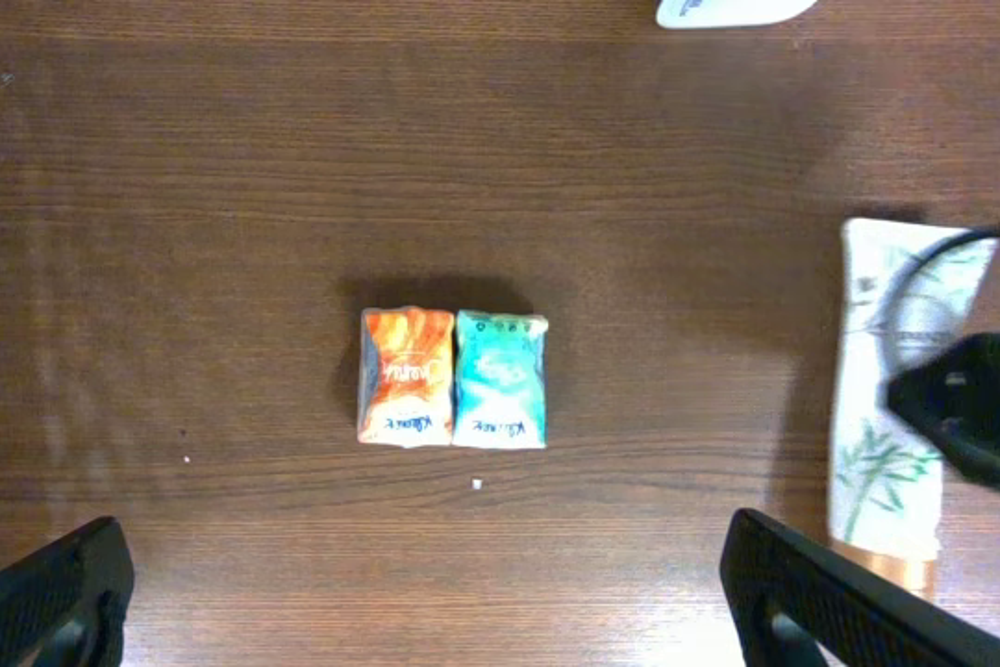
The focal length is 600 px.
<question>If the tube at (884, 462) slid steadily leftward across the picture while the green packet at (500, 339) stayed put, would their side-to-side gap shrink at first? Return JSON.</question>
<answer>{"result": "yes"}</answer>
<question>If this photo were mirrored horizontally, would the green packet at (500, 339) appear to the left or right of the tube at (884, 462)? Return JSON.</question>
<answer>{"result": "right"}</answer>
